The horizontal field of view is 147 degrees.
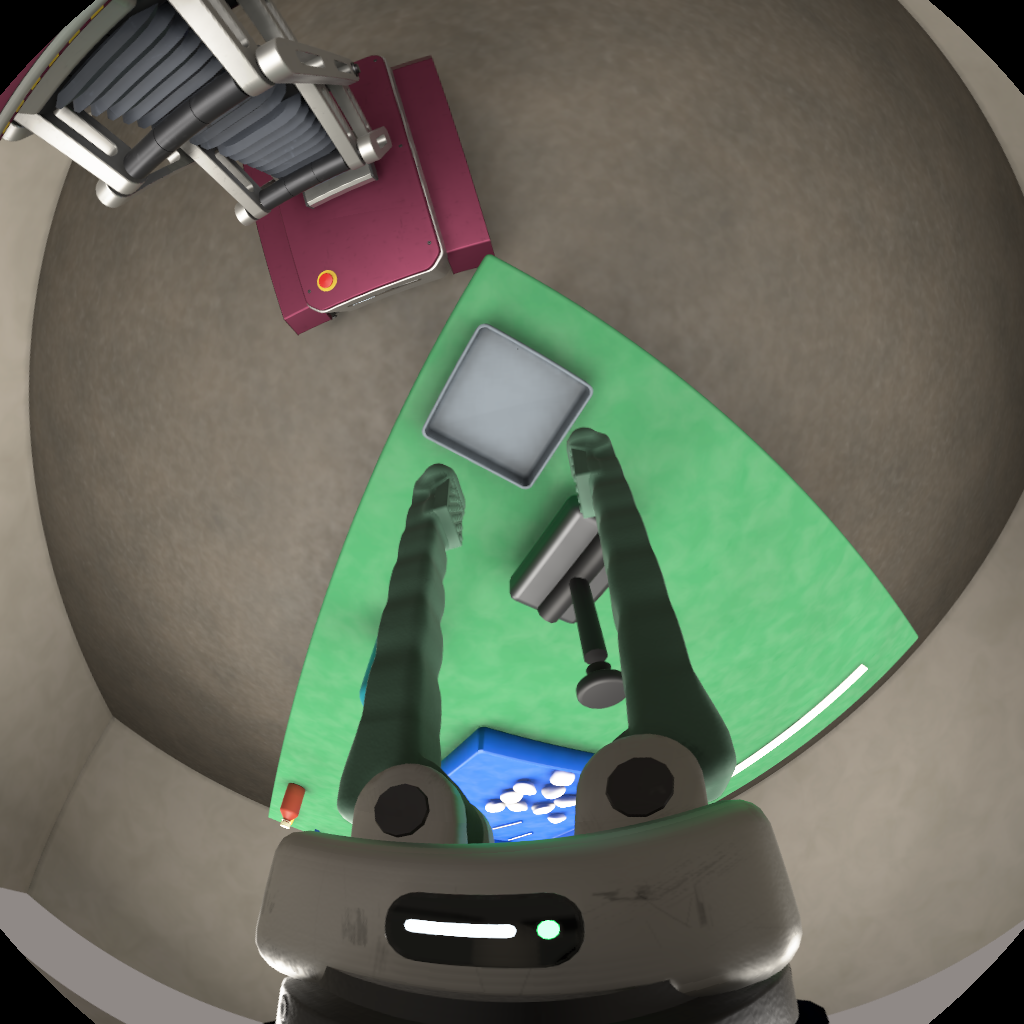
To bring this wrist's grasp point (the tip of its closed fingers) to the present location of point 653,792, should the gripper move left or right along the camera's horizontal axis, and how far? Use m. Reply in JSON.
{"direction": "right", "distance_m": 0.018}

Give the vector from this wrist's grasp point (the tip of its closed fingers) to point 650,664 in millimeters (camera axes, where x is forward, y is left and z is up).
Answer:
(-109, -23, -43)

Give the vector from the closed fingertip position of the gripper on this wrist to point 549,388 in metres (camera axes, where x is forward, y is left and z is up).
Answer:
(0.193, -0.035, 0.101)

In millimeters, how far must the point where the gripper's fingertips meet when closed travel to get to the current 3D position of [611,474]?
53

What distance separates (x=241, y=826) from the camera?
255.5 centimetres

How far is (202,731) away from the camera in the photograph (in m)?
2.140

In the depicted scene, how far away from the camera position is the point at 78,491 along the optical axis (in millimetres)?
1162

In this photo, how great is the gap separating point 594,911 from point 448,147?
1018 millimetres

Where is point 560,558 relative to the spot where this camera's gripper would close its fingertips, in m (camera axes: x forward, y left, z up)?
(0.213, -0.046, -0.062)

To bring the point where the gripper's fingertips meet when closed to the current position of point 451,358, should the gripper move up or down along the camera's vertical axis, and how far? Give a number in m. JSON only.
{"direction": "up", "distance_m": 0.129}

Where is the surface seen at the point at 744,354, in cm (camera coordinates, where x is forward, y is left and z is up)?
(100.4, -70.8, 48.0)

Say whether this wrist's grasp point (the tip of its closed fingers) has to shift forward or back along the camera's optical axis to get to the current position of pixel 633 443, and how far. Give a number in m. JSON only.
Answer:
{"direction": "forward", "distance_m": 0.225}

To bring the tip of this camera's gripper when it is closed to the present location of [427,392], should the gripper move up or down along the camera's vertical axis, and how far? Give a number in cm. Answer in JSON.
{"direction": "up", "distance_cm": 10.0}

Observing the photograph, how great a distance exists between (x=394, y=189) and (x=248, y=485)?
1.066m

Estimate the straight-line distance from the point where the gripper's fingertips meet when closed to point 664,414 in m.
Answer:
0.275

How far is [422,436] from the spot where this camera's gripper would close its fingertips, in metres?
0.245

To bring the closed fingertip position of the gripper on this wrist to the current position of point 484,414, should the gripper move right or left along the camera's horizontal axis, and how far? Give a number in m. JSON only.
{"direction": "left", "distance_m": 0.028}

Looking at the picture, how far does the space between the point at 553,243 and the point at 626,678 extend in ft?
3.603

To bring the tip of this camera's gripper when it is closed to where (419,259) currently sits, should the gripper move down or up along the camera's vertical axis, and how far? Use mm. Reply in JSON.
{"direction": "up", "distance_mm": 492}

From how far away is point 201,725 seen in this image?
2.087m
